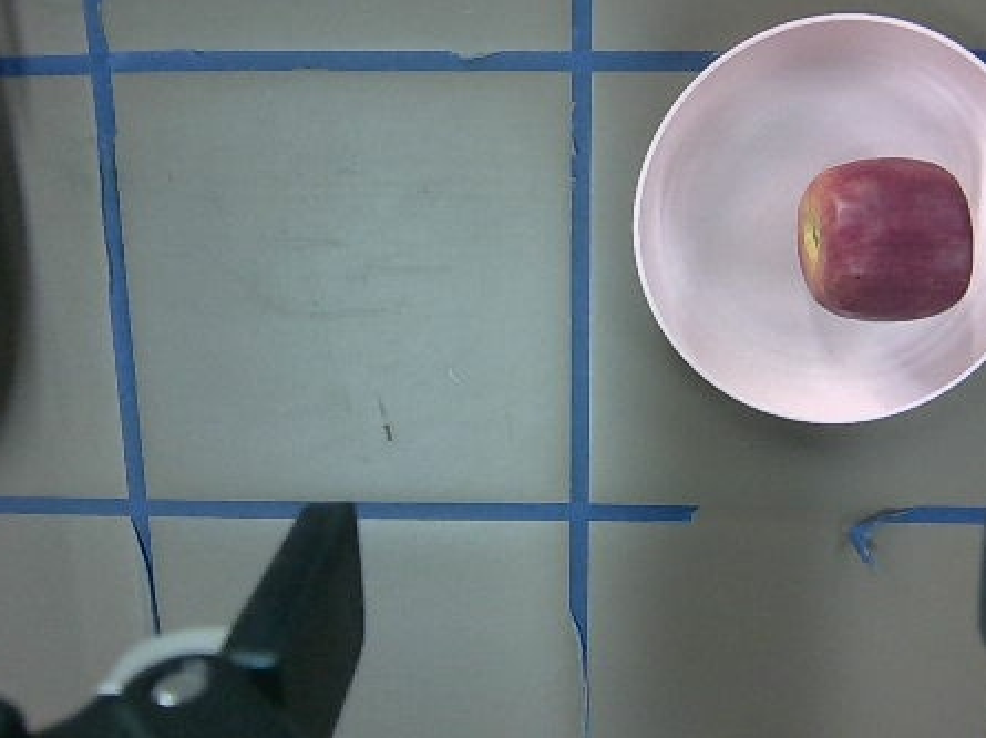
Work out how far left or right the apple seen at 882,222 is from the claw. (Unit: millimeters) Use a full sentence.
For the fingers to line up with the apple seen at 882,222, the hand should shift 105mm right.
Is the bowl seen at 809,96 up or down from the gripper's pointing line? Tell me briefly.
Shift up.
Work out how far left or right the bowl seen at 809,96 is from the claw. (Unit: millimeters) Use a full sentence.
For the fingers to line up with the bowl seen at 809,96, the hand should shift 84mm right.
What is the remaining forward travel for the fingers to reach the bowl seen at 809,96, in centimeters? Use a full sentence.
Counting only the direction the gripper points, the bowl seen at 809,96 is ahead of the jaw tips by 36.1cm.
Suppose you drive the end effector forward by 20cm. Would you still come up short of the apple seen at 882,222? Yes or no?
Yes.
